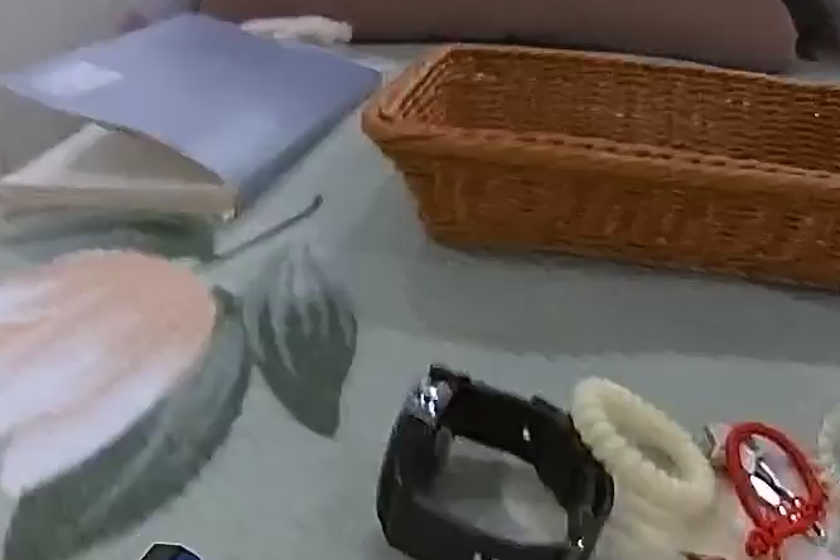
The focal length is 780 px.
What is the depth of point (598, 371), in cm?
29.0
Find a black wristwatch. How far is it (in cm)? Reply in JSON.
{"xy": [449, 402], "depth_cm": 21.3}
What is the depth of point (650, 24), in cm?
71.5
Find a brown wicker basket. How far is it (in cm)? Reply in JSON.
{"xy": [519, 146], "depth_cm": 30.3}
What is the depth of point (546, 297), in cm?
33.1
